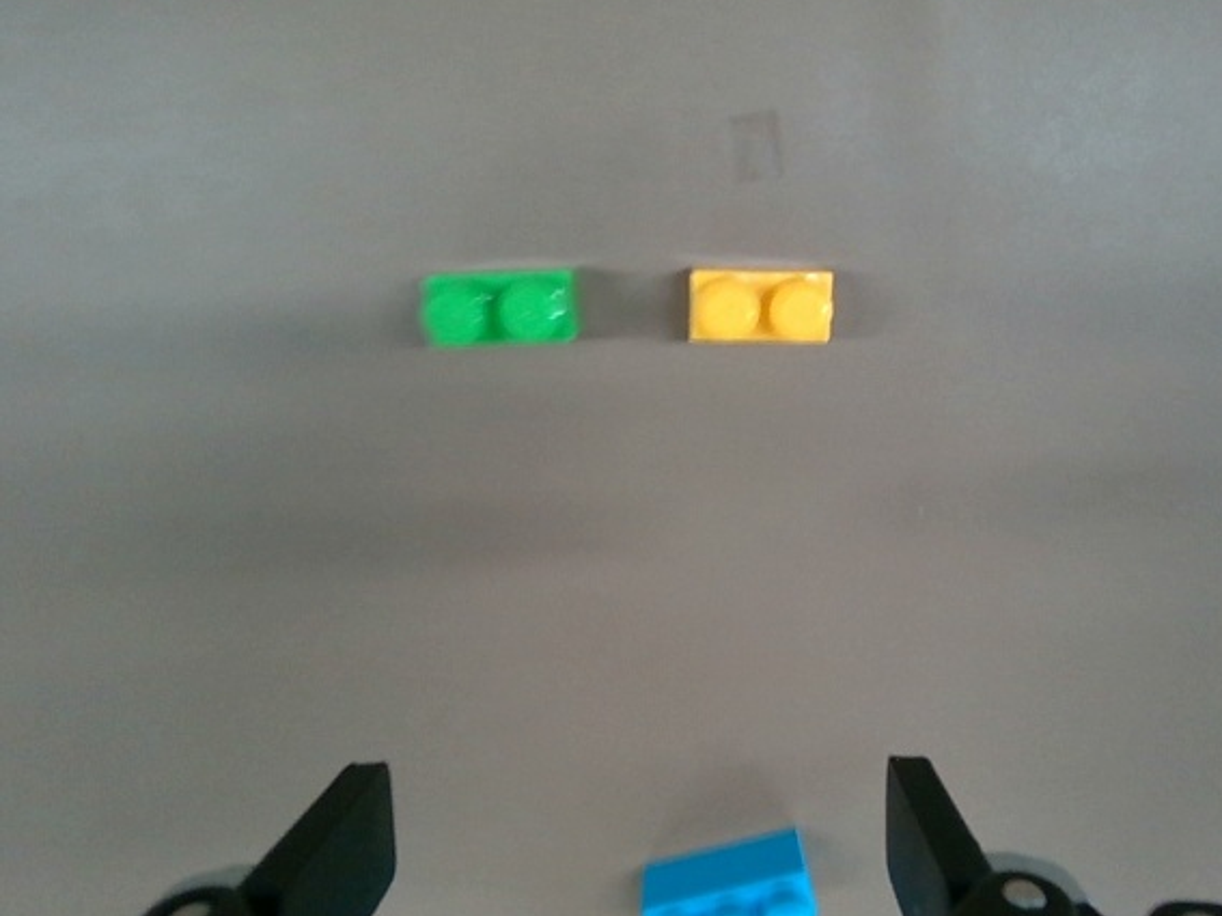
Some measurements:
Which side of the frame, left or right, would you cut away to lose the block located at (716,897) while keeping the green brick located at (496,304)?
Right.
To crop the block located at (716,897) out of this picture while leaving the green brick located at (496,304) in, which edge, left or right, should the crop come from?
Right.
